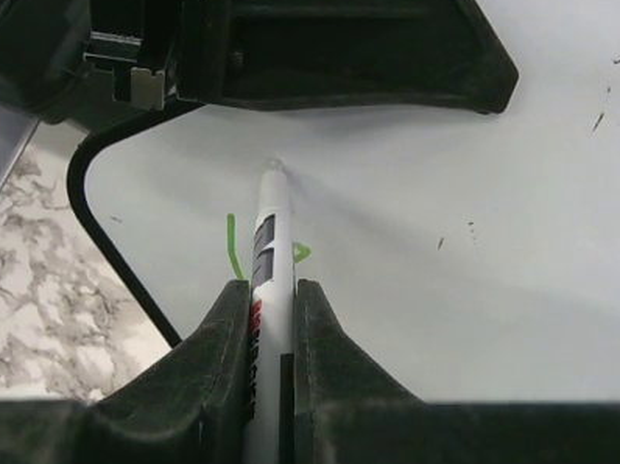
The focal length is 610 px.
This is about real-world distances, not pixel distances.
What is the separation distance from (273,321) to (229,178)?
74 mm

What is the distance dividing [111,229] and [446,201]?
10.7 centimetres

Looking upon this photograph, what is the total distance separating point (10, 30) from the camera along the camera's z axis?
0.405 metres

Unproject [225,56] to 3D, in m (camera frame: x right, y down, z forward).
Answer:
(-0.018, -0.038, 0.130)

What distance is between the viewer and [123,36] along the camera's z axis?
0.117 metres

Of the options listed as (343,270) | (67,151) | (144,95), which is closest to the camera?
(144,95)

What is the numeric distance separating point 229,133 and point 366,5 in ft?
0.193

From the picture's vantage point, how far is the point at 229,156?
0.181 metres

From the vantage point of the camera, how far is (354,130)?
0.568ft

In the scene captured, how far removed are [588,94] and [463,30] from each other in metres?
0.042

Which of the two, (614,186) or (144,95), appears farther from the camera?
(614,186)

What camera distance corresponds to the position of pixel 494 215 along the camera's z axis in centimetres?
18.6

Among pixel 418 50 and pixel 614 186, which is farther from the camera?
pixel 614 186

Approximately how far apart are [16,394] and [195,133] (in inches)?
16.48

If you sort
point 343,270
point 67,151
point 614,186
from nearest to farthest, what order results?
point 614,186 < point 343,270 < point 67,151

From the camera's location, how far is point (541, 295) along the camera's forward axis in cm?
20.2

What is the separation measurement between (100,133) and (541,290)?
14.8 centimetres

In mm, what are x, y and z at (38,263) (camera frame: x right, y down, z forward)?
(-242, 28, 540)

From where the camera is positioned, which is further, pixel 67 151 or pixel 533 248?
pixel 67 151

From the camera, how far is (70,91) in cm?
43.9

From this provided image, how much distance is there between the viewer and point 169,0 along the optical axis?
12.2cm

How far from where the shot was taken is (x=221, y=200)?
0.190 m

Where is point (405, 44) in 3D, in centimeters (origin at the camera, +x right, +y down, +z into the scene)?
(2.3, -4.5, 14.7)
